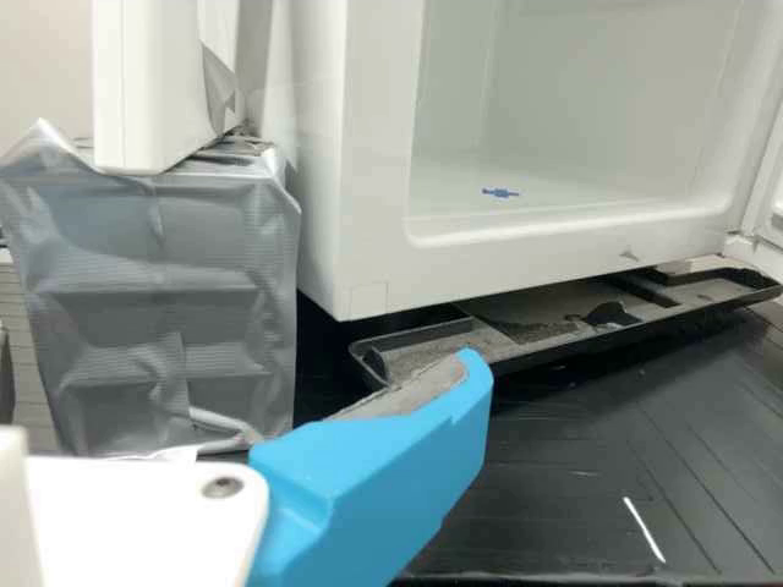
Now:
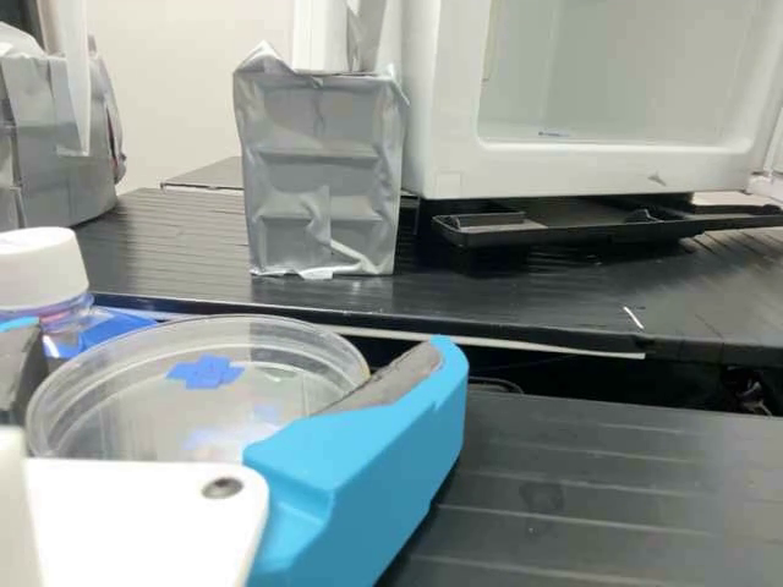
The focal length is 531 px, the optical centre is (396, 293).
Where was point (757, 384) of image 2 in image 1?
hidden
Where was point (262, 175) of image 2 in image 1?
[63, 327]
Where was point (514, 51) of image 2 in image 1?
[446, 72]
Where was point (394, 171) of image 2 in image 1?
[285, 307]
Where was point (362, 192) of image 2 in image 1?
[236, 338]
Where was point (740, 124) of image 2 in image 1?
[716, 177]
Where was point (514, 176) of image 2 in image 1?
[459, 276]
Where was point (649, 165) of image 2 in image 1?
[620, 241]
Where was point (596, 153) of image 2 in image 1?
[560, 234]
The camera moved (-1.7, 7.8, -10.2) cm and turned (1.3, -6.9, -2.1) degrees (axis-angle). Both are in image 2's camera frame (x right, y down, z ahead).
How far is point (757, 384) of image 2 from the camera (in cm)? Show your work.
Same point in image 1: hidden, so can't triangulate
Depth ≈ 51.4 cm
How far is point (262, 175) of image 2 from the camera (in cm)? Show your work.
Same point in image 1: (63, 327)
Lens distortion: small
Corrected for the turn = (63, 327) rotated by (-1.3, 6.9, 2.1) degrees = (145, 326)
Disparity in y = 326 - 175 = 151 px
Pixels from centre = 326 - 293 = 33 px
Depth = (focal length * move down - pixels from centre * move ahead) / disparity = (531 * 7.8 - 33 * (-10.2)) / 151 = (4141.8 - (-336.6)) / 151 = 4478.4 / 151 = 29.7 cm
